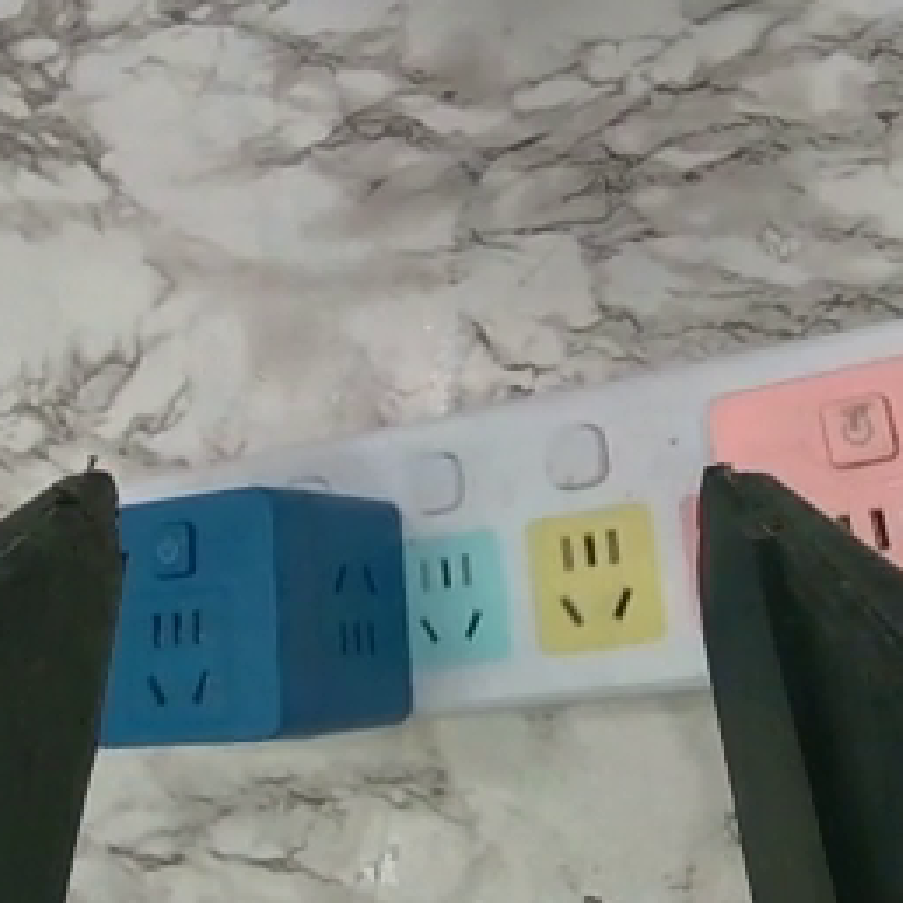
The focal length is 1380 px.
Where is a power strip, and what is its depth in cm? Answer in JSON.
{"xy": [547, 505], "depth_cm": 35.4}
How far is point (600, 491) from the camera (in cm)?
34.8
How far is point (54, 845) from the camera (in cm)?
12.5
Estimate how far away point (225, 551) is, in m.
0.326
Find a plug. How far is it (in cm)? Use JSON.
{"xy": [260, 621], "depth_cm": 31.8}
